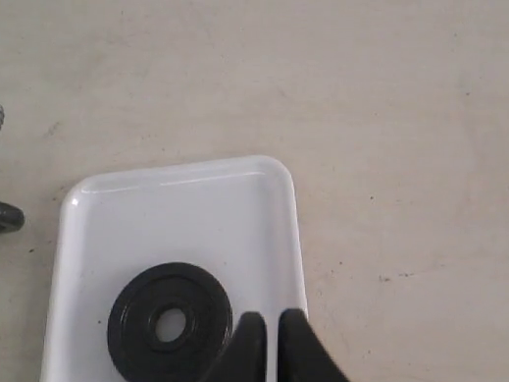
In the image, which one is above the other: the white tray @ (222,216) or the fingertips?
The white tray @ (222,216)

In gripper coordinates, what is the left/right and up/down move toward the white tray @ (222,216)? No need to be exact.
Left by 4 centimetres and down by 7 centimetres

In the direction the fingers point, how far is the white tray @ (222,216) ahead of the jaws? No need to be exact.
28 centimetres

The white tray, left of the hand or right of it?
Left

